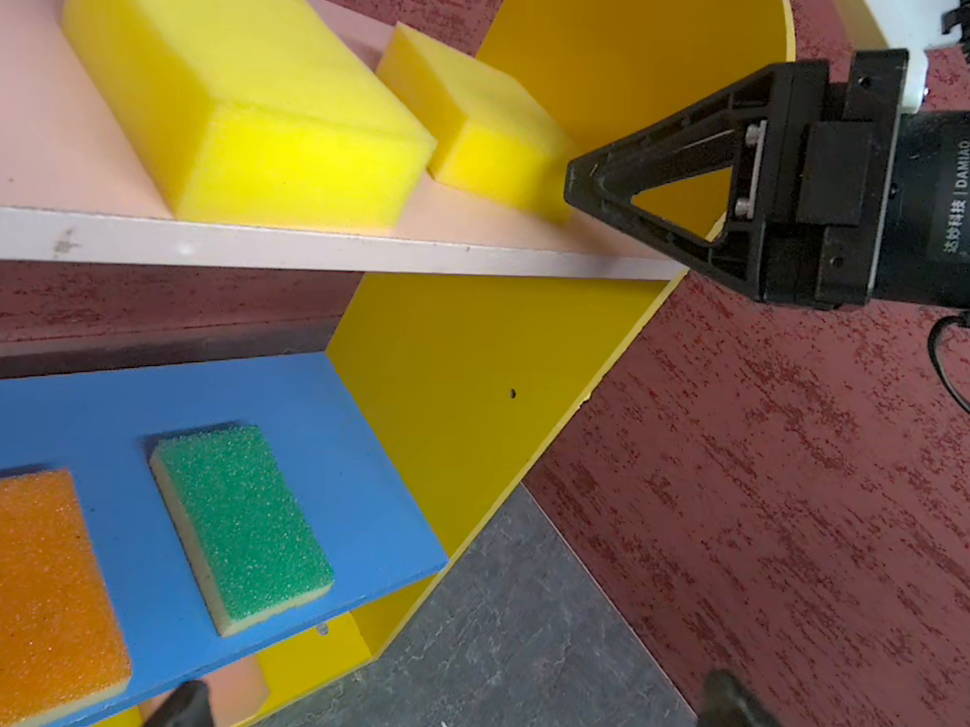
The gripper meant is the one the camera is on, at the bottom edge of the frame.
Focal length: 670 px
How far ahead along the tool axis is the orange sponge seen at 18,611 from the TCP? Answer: Approx. 16.0 cm.
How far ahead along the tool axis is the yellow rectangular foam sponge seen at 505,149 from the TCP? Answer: Approx. 20.1 cm.
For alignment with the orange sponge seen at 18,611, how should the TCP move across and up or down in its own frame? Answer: 19.8 cm left and 15.7 cm down.
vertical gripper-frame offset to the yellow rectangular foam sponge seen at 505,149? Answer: 2.9 cm up.
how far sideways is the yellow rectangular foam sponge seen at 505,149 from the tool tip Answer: 2.3 cm right.
